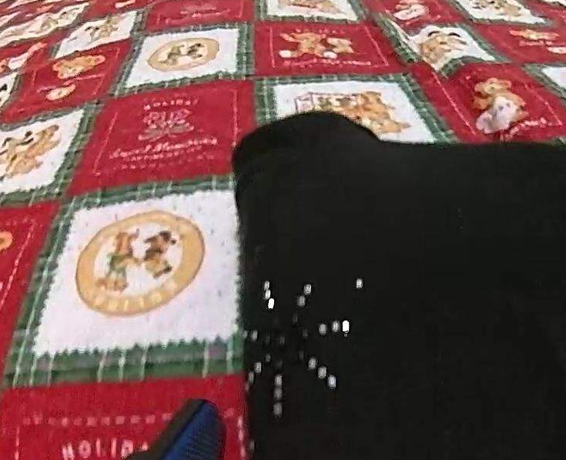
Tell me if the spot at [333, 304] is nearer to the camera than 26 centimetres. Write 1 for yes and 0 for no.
1
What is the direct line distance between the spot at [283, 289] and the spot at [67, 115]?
About 21.7 centimetres.
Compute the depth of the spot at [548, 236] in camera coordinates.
Close to 11.4 centimetres.
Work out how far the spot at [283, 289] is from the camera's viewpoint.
I'd estimate 11.4 centimetres.
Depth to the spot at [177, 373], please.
Roughly 13.1 centimetres.
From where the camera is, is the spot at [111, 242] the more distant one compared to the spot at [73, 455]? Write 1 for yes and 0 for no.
1
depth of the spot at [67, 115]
It's 26.2 centimetres away.
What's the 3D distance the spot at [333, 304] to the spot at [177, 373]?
Estimated: 5.4 centimetres.
